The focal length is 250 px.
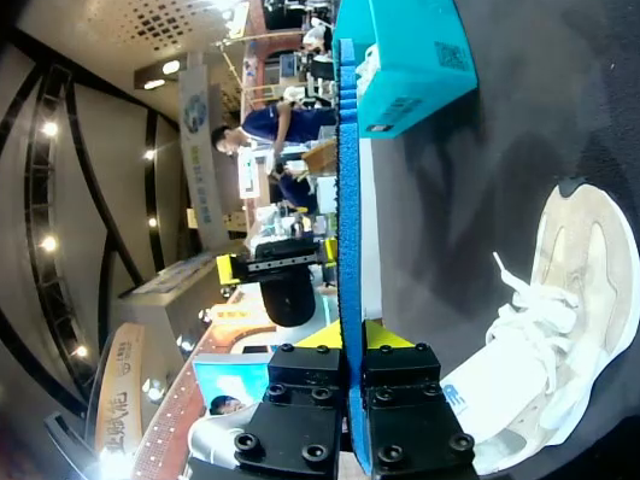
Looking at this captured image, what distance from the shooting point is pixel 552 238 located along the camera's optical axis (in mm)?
123

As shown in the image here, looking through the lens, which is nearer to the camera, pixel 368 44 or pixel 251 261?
pixel 251 261

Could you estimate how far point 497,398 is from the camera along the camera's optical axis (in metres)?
0.106

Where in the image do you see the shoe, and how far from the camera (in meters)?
[555,317], 0.100 meters

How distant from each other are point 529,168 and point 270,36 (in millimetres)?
6530

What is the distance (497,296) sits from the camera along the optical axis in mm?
274

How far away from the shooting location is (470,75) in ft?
0.772

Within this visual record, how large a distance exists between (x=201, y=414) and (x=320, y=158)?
3.473 m

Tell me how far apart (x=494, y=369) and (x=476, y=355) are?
0.024 m

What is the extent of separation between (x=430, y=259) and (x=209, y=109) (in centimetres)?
692.9

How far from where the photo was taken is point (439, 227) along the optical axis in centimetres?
42.7

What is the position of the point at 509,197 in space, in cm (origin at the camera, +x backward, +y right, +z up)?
(-23.5, 22.1, 4.9)

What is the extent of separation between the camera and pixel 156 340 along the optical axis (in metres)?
4.036

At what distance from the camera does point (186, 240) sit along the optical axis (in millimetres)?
7033

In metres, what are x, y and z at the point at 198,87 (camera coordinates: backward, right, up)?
(-4.997, -3.206, 3.704)

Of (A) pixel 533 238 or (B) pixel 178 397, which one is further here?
(B) pixel 178 397

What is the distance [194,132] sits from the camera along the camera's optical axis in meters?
5.668

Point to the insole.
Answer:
[350, 162]

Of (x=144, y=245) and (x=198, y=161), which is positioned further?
(x=198, y=161)
